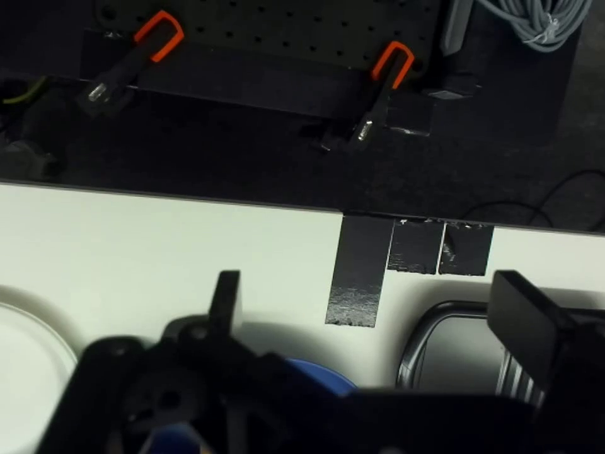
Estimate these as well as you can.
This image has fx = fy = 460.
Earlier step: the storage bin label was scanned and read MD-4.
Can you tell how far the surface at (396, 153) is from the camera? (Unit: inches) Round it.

Approximately 46 inches.

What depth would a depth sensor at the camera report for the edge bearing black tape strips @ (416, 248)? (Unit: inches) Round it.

Approximately 18 inches.

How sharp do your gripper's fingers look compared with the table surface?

The gripper's fingers look blurrier than the table surface beyond them.

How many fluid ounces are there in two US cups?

There are 16 US fluid ounces in two US cups.

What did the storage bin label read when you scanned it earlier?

It read MD-4.

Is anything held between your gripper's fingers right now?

No, I can't see anything held between the fingers.

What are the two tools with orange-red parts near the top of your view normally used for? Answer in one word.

Clamping

